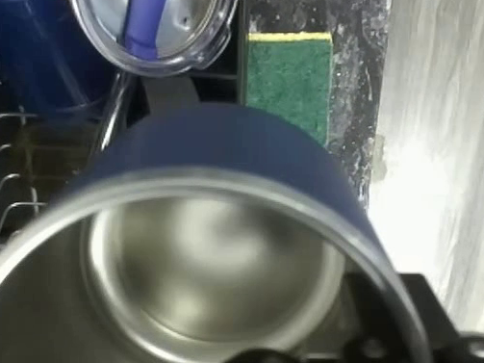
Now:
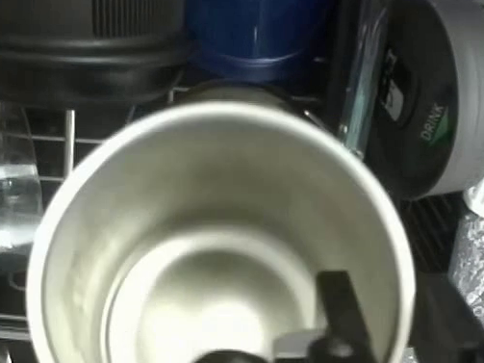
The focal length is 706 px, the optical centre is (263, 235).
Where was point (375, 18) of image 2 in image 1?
[120, 100]
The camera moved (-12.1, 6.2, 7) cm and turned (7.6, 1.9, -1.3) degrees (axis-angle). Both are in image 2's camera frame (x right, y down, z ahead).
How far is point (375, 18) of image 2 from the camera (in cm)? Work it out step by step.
In image 1: (120, 100)
Lens distortion: small
Corrected for the turn = (120, 100) rotated by (-7.6, -1.9, 1.3) degrees = (100, 191)
Parallax in x = 100 − 375 = -275 px
Pixels from centre = 100 − 263 = -163 px
Depth = (focal length × move right − pixels from centre × move ahead) ÷ parallax = (706 × (-12.1) − (-163) × 7) ÷ (-275) = (-8542.6 − (-1141)) ÷ (-275) = -7401.6 ÷ (-275) = 26.9 cm
